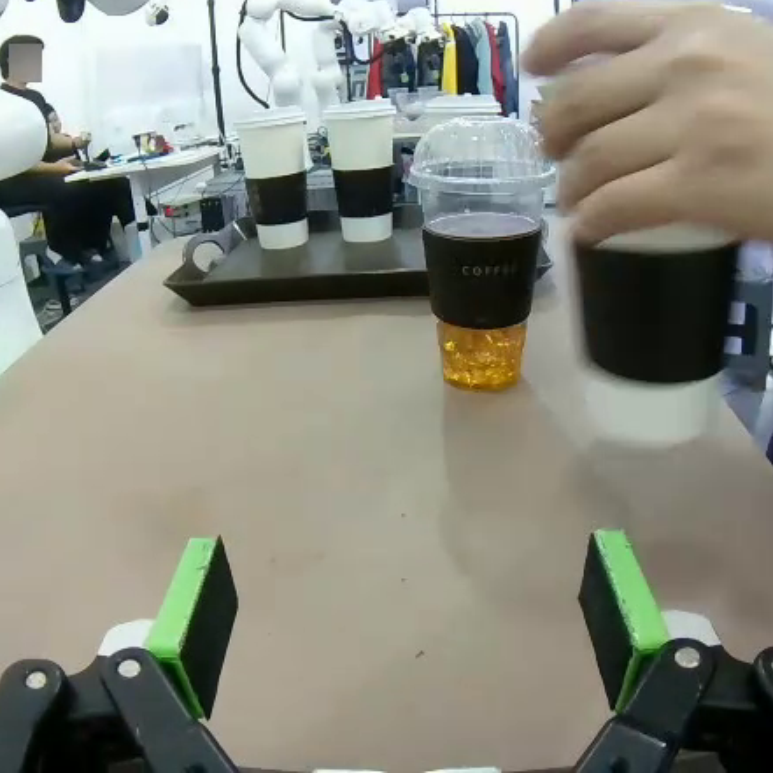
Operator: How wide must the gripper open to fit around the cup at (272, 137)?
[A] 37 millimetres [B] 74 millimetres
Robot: B
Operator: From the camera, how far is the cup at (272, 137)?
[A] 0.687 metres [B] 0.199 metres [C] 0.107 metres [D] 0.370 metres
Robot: A
